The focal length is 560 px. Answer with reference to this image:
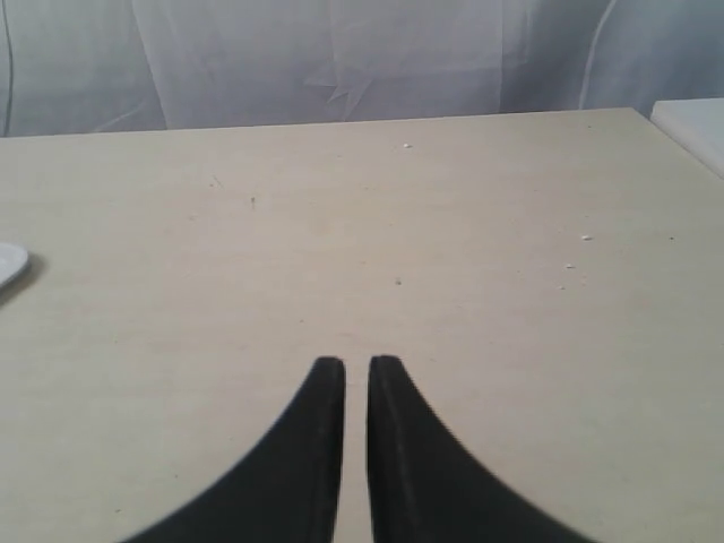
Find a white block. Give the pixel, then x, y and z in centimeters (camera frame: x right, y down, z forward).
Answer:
(692, 123), at (37.0, -13.7, 62.6)

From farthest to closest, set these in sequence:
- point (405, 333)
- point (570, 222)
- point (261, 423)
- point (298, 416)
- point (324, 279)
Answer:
point (570, 222), point (324, 279), point (405, 333), point (261, 423), point (298, 416)

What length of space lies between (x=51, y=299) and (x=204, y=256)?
11.3 centimetres

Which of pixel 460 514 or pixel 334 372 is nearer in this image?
pixel 460 514

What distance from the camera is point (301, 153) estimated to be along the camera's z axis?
0.63 m

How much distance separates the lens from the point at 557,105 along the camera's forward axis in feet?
2.63

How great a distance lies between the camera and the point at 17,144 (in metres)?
0.67

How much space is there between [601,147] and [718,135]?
0.12 m

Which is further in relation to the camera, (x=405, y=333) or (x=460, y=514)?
(x=405, y=333)

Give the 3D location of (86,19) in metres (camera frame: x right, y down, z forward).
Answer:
(-0.364, -0.302, 0.748)

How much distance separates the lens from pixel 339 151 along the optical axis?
631mm

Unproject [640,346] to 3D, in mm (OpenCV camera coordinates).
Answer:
(179, 64, 360)

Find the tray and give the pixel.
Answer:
[9,266]

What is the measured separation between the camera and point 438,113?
31.88 inches

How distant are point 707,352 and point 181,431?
322 millimetres

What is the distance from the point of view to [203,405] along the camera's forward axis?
33.0cm

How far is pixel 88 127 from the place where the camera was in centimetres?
85.2

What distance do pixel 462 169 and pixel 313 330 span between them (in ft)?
0.92

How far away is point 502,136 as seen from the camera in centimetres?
65.0
